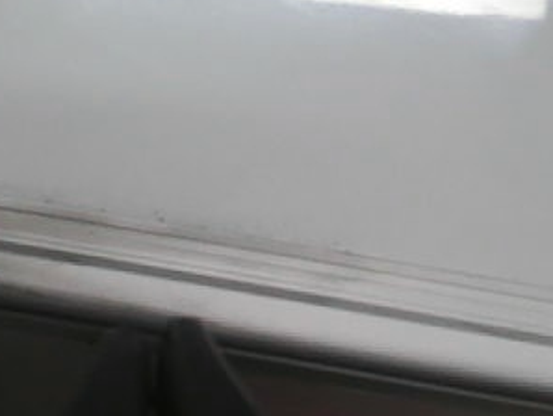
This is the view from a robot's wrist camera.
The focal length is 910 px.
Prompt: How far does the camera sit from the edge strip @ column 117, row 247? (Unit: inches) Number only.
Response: 7.0

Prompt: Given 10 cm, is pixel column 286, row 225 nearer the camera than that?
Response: no

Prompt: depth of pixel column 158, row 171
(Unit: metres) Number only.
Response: 0.187

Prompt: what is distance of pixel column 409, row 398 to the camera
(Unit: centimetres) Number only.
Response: 18.2

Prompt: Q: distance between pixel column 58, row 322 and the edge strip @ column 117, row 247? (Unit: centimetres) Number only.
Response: 1.9

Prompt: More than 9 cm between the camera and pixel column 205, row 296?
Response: yes

